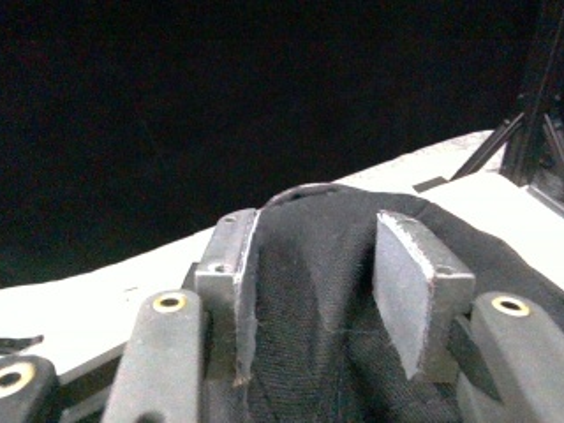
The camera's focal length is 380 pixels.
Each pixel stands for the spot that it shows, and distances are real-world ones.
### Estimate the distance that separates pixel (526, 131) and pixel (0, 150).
around 1546 mm

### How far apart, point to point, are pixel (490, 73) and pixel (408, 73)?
around 303 mm

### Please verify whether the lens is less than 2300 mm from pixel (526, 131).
yep

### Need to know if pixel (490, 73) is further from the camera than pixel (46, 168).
yep

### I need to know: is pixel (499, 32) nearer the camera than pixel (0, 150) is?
nope

